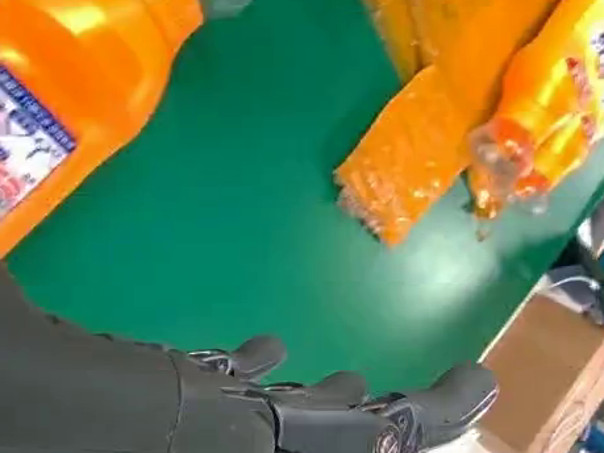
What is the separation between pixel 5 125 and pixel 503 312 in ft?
2.241

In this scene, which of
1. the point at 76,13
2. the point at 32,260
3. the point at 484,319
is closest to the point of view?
the point at 76,13

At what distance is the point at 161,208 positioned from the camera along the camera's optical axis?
361 mm

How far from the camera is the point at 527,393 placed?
0.737 metres

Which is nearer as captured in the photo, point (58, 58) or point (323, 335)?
point (58, 58)

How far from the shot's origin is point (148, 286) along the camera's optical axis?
377 millimetres

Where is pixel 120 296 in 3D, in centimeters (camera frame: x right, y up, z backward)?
(-11.2, -4.4, -36.6)

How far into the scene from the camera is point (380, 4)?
1.336ft

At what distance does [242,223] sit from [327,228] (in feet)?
0.283

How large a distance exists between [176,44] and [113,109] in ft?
0.147

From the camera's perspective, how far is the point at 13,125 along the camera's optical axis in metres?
0.235

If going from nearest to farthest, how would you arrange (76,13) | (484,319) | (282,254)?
(76,13), (282,254), (484,319)

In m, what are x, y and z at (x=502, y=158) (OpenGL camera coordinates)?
(0.182, 0.061, -0.504)

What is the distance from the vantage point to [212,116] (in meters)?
0.358

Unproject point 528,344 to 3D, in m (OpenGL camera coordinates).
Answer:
(0.318, -0.166, -0.767)

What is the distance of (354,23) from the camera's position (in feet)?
1.312

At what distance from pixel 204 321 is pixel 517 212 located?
42.9 cm

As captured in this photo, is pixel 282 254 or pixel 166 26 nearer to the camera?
pixel 166 26

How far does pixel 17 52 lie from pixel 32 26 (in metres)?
0.012

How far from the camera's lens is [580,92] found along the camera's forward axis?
50.1cm

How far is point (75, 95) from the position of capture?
0.808ft

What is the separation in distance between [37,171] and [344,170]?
0.786 feet
